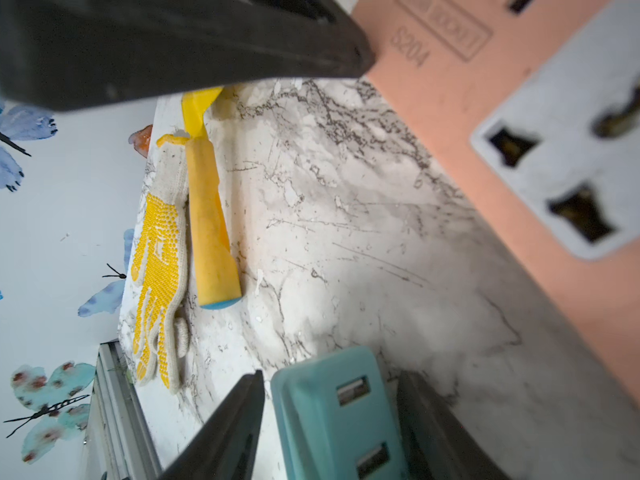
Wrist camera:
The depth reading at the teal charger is 3.3 in.
